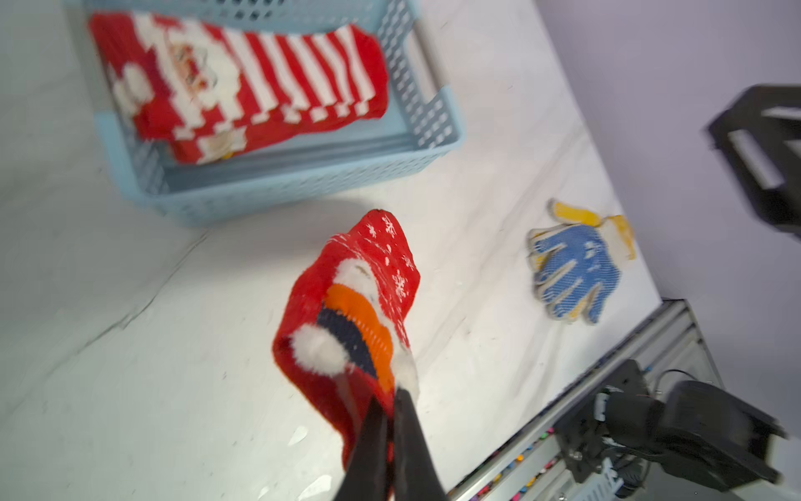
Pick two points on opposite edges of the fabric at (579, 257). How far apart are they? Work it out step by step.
Real size ≈ 18.7 cm
Edges: (565, 320), (590, 210)
Size in the image = √((590 - 565)² + (320 - 210)²) = 113 px
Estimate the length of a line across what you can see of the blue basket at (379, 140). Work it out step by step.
Real size ≈ 29.4 cm
Edges: (95, 112), (458, 112)
Size in the image = 458 - 95 = 363 px
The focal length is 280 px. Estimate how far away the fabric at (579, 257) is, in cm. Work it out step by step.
Depth = focal length · real size / size in the image = 280 · 18.7 / 113 = 46.3 cm
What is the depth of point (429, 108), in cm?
32.9
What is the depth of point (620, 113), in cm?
54.0
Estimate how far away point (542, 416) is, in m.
0.37
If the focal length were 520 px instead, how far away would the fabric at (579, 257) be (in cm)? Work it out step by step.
Depth = focal length · real size / size in the image = 520 · 18.7 / 113 = 86.1 cm
